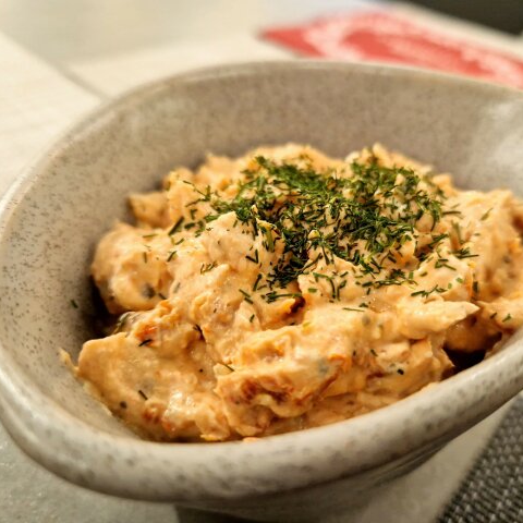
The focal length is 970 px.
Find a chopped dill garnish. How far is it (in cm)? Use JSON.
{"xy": [328, 220], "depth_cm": 19.6}
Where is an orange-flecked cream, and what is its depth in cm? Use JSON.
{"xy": [302, 292], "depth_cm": 18.2}
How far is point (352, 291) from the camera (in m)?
0.182
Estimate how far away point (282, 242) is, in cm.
19.1
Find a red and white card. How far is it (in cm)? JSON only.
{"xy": [405, 48], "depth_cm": 39.4}
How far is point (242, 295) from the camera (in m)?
0.185
